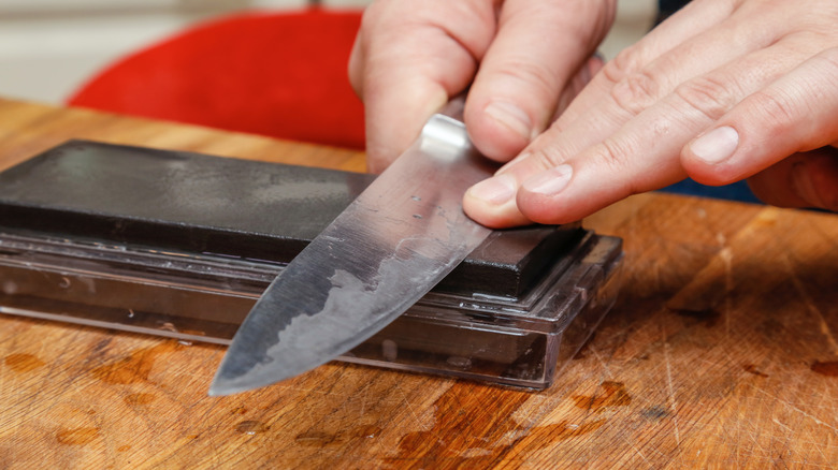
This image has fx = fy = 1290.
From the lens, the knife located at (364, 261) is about 50.2 cm away.
